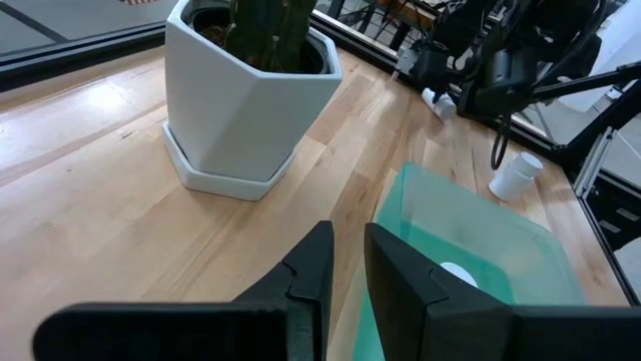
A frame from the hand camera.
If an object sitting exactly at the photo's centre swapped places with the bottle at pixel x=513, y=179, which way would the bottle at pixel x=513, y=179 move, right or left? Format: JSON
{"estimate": "left"}
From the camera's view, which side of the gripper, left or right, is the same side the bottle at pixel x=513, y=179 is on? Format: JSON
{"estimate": "right"}
